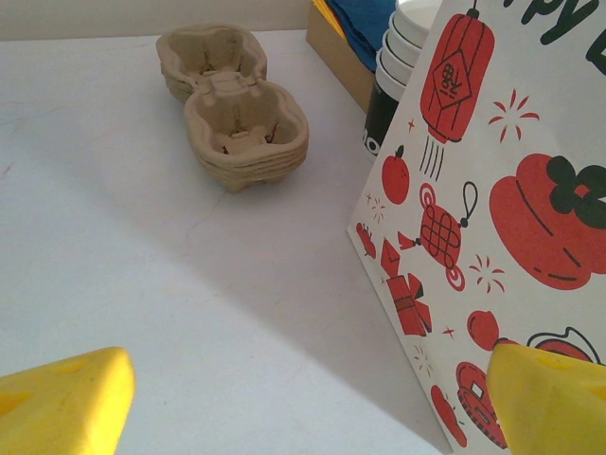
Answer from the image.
Query: Figure out the distance from the fingertips to the brown pulp cup carrier located at (247,125).
(1) 0.329 metres (2) 0.185 metres
Result: (1) 0.329 metres
Query: how much sideways and how much vertical for the gripper to target the brown moulded pulp form located at (194,52)
(1) 0.126 metres left, 0.068 metres down (2) 0.126 metres right, 0.068 metres up (3) 0.126 metres left, 0.068 metres up (4) 0.126 metres right, 0.068 metres down
Result: (3) 0.126 metres left, 0.068 metres up
Query: How far in the gripper's pointing direction does the brown moulded pulp form located at (194,52) lie beyond the fingertips?
(1) 1.410 metres (2) 0.739 metres (3) 0.388 metres (4) 2.690 metres
Result: (3) 0.388 metres
